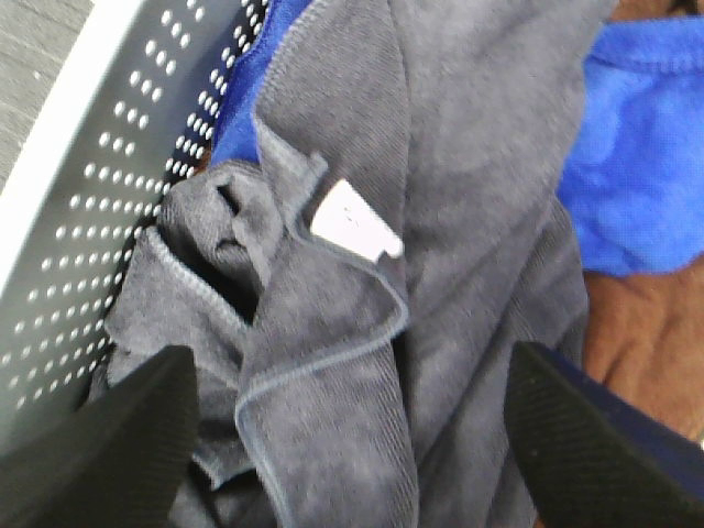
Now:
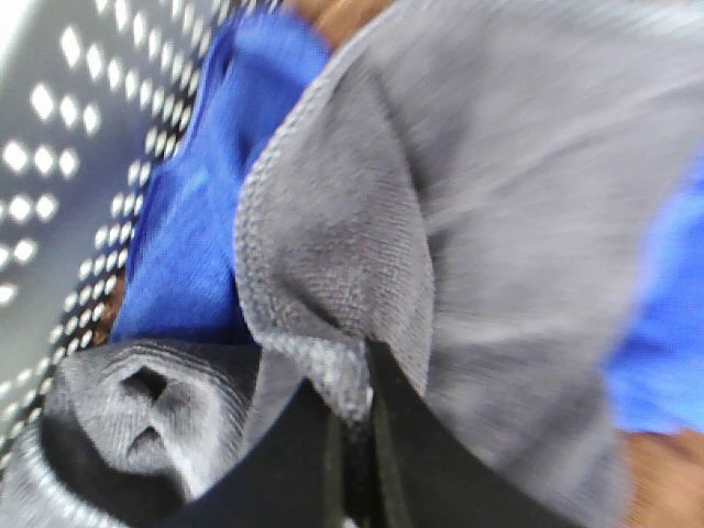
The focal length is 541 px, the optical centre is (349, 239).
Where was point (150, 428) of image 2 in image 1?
[231, 233]
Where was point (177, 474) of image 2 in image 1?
[250, 267]
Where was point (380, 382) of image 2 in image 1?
on the gripper
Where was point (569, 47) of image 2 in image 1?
out of view
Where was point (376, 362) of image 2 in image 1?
on the gripper
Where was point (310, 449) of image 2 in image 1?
on the gripper
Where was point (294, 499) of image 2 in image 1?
on the gripper
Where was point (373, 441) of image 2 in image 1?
on the gripper
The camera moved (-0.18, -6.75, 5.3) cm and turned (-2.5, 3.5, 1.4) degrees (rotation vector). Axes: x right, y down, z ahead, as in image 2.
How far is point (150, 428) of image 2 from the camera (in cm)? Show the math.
Same point in image 1: (231, 233)
Lens distortion: small
With the camera's turn undone = (231, 233) rotated by (2.5, -3.5, -1.4) degrees = (195, 212)
Parallax in y = 212 - 428 = -216 px
Pixels from centre = 212 - 239 = -27 px
Depth = (focal length × move down - pixels from centre × move ahead) / parallax = (541 × (-6.75) - (-27) × 5.3) / (-216) = (-3651.75 - (-143.1)) / (-216) = -3508.65 / (-216) = 16.2 cm
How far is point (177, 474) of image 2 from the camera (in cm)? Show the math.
Same point in image 1: (250, 267)
Lens distortion: small
With the camera's turn undone = (250, 267) rotated by (2.5, -3.5, -1.4) degrees = (216, 246)
Parallax in y = 246 - 474 = -228 px
Pixels from centre = 246 - 239 = 7 px
Depth = (focal length × move down - pixels from centre × move ahead) / parallax = (541 × (-6.75) - 7 × 5.3) / (-228) = (-3651.75 - 37.1) / (-228) = -3688.85 / (-228) = 16.2 cm
